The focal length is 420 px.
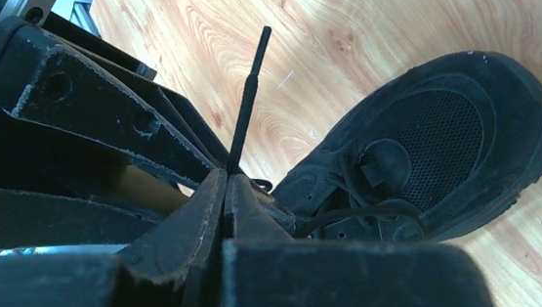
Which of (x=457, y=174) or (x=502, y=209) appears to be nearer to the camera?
(x=457, y=174)

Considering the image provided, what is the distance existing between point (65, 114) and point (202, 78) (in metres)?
0.350

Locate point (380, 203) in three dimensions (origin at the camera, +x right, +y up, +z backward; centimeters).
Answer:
(5.8, -2.6, -23.0)

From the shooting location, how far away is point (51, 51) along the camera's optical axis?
10.1 centimetres

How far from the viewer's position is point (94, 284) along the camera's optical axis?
0.106ft

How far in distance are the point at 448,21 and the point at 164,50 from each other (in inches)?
13.41

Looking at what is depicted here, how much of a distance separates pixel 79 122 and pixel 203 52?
348 mm

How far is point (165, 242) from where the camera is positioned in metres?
0.083

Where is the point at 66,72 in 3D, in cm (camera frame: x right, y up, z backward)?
(-5.4, 2.1, -10.6)

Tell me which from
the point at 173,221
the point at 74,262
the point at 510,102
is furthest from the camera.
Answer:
the point at 510,102

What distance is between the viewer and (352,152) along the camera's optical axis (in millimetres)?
249

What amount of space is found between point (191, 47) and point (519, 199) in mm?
345

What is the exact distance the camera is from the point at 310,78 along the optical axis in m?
0.351

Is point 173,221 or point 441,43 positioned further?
point 441,43

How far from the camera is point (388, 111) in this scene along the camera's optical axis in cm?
24.0

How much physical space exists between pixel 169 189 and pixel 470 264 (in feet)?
0.494

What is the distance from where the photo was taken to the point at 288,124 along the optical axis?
0.375 metres

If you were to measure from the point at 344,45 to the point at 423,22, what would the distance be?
0.063 meters

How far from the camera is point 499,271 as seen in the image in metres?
0.268

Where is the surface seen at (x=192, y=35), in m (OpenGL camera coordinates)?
(-0.088, 0.132, -0.458)

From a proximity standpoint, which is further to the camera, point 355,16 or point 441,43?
point 355,16

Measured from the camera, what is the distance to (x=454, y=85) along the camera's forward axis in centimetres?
21.4

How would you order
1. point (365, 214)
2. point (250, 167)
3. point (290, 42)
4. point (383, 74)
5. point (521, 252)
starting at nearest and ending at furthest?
point (365, 214) < point (521, 252) < point (383, 74) < point (290, 42) < point (250, 167)
